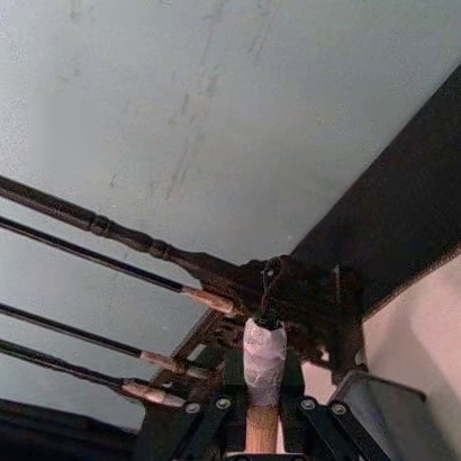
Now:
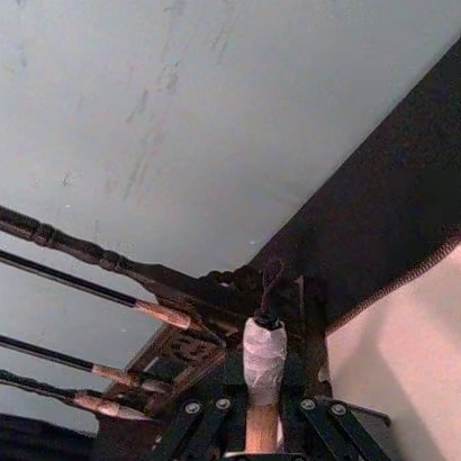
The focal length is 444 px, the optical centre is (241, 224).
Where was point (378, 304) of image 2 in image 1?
[412, 288]
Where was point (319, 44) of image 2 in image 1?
[351, 42]
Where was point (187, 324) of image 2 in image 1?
[229, 309]
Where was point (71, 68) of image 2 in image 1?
[119, 75]
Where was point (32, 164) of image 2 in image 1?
[82, 167]
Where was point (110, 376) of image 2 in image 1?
[157, 361]
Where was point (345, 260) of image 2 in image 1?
[381, 249]
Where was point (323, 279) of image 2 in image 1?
[359, 269]
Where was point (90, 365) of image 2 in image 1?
[139, 352]
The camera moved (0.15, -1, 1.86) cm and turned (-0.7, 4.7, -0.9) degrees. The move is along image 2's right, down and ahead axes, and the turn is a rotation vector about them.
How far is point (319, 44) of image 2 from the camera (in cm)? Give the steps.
In image 1: (351, 42)
Lens distortion: small
With the camera's turn undone = (351, 42) rotated by (0.7, -4.7, 0.9) degrees = (316, 40)
Disparity in y = 40 - 44 = -4 px, too small to triangulate
Depth by eye ≈ 32.9 cm
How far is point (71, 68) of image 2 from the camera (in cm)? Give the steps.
In image 1: (119, 75)
Lens distortion: small
With the camera's turn undone = (119, 75) rotated by (0.7, -4.7, 0.9) degrees = (81, 63)
Disparity in x = 81 - 71 = 10 px
Pixels from centre = 81 - 241 = -160 px
Depth = (focal length · move right - pixels from centre · move ahead) / disparity = (444 · 0.15 - (-160) · 1.86) / 10 = (66.6 - (-297.6)) / 10 = 364.2 / 10 = 36.4 cm
